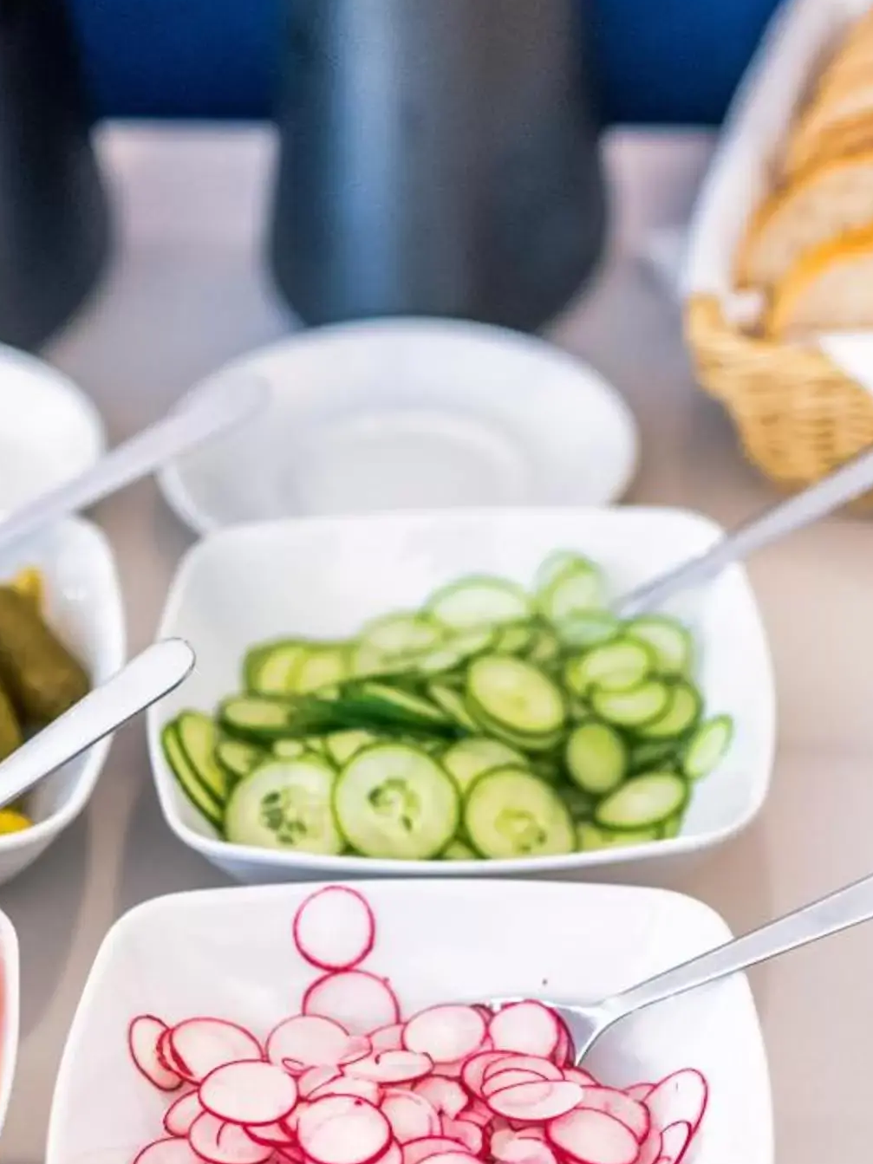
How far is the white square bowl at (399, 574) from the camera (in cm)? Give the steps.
Edge pixels: (146, 719), (777, 703)
Actual size: about 33.4 cm
Size in the image = sqrt((777 - 146)^2 + (719 - 703)^2) = 631 px
Focal length: about 2290 px
Depth = focal length * actual size / size in the image = 2290 * 33.4 / 631 = 121.2 cm
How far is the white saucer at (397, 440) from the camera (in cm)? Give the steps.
Edge pixels: (159, 473), (638, 440)
Actual size: about 29.0 cm
Size in the image = sqrt((638 - 159)^2 + (473 - 440)^2) = 480 px
Depth = focal length * actual size / size in the image = 2290 * 29.0 / 480 = 138.4 cm
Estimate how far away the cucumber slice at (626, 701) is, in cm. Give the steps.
Edge pixels: (591, 710), (672, 690)
Actual size: about 4.1 cm
Size in the image = sqrt((672 - 591)^2 + (710 - 690)^2) = 83 px
Depth = focal length * actual size / size in the image = 2290 * 4.1 / 83 = 113.1 cm
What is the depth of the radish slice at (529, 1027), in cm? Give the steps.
Edge pixels: (488, 1024), (571, 1042)
Actual size: about 3.5 cm
Size in the image = sqrt((571 - 488)^2 + (1042 - 1024)^2) = 85 px
Depth = focal length * actual size / size in the image = 2290 * 3.5 / 85 = 94.3 cm
